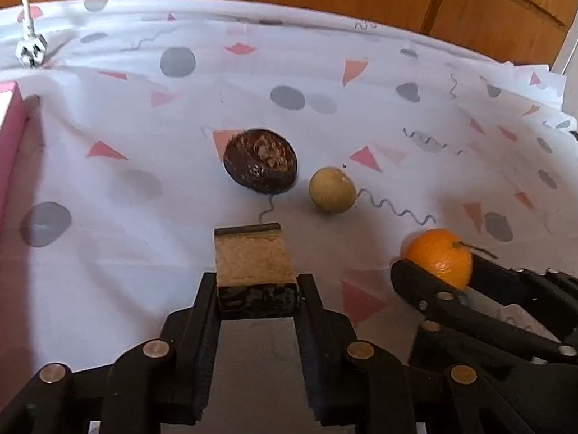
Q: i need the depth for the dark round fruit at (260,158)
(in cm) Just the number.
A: 19.4
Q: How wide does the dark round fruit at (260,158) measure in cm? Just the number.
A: 4.3
